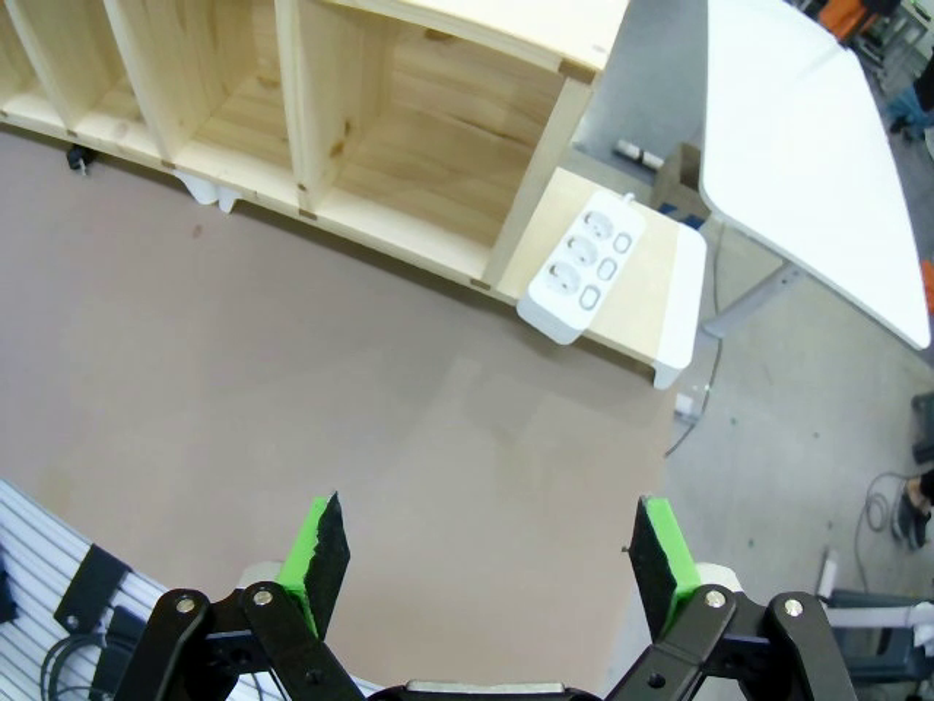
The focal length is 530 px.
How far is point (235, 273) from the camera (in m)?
0.54
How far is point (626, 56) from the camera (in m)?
2.24
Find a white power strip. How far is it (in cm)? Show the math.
Position in the image: (565, 292)
Endpoints: (559, 244), (613, 283)
Size in pixels = √((613 − 559)² + (283 − 244)²) = 67 px
Actual size ≈ 6.8 cm
Depth = focal length × actual size / size in pixels = 530 × 6.8 / 67 = 53.8 cm
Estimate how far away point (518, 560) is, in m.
0.49
